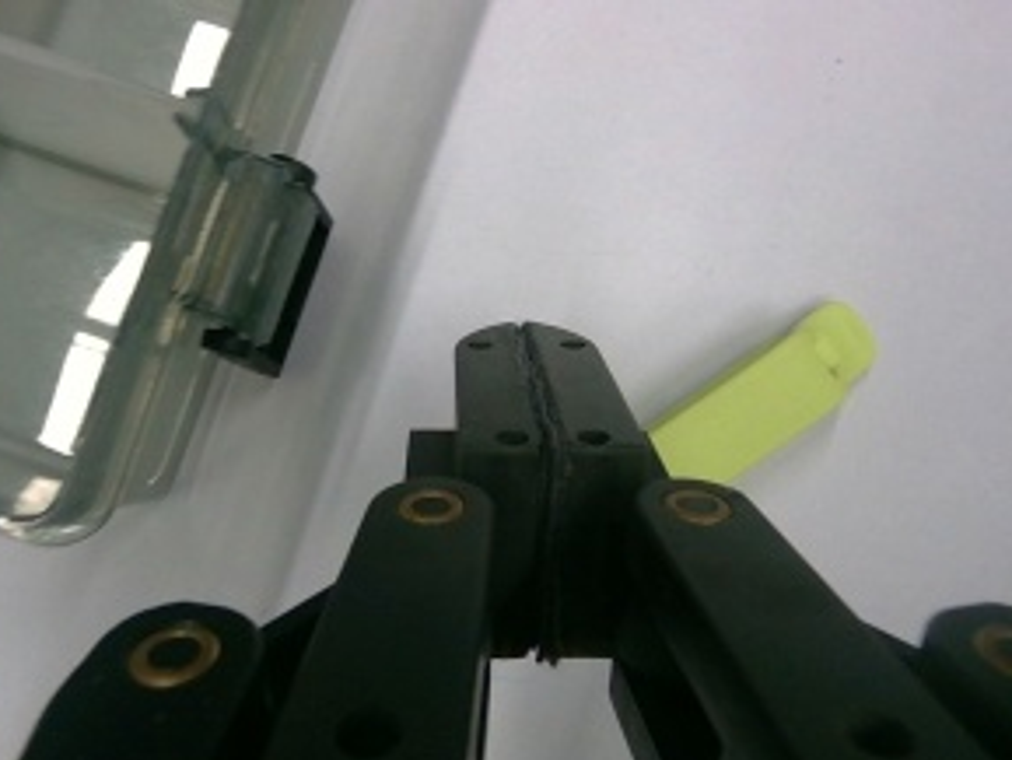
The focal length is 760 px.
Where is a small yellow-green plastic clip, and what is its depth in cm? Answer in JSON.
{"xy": [779, 394], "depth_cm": 11.9}
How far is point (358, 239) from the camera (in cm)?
12.6
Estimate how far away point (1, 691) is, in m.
0.119
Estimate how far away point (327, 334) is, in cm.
12.5
